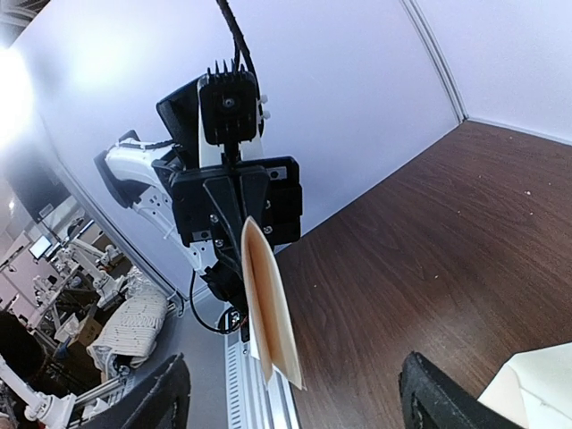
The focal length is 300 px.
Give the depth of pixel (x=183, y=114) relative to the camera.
25.8 centimeters from the camera.
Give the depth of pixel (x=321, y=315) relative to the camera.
51.8 centimeters from the camera.
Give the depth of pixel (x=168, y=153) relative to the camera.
36.0 centimeters from the camera.
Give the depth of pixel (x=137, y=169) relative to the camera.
40.2 centimeters from the camera.
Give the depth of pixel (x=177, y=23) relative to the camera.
58.2 centimeters from the camera.
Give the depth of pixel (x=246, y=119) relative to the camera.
18.9 centimeters from the camera.
